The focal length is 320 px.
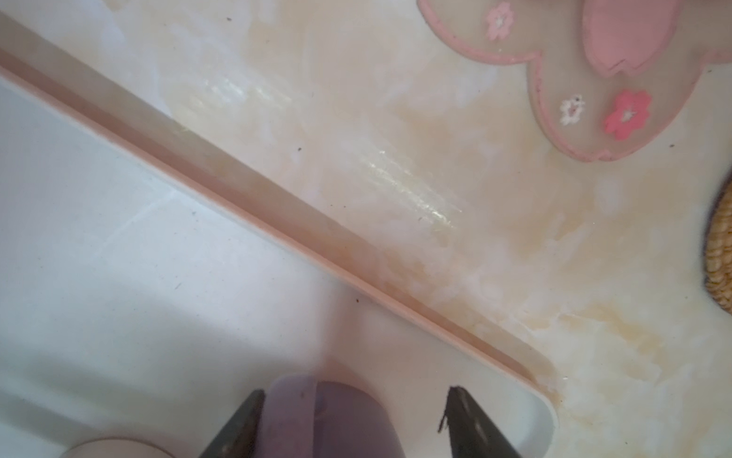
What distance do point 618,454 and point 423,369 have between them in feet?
0.464

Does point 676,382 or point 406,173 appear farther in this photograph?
point 676,382

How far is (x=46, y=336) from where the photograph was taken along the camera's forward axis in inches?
4.83

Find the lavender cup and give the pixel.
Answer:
(342, 449)

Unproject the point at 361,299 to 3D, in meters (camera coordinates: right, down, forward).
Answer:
(-0.002, 0.028, 0.137)

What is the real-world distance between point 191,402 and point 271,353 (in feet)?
0.145

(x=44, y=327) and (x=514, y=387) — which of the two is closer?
(x=44, y=327)

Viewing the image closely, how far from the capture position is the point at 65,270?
116 mm

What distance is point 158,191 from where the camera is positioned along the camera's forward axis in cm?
11.3

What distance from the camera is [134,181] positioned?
0.111 metres

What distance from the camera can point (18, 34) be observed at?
9.5 centimetres

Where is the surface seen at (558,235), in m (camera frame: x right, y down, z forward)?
(0.084, 0.003, 0.142)

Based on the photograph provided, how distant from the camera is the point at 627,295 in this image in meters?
0.157

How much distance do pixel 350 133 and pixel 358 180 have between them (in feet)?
0.055

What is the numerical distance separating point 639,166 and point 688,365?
11.7 centimetres

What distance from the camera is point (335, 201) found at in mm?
125

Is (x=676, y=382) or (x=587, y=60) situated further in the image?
(x=676, y=382)

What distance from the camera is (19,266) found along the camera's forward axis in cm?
11.4
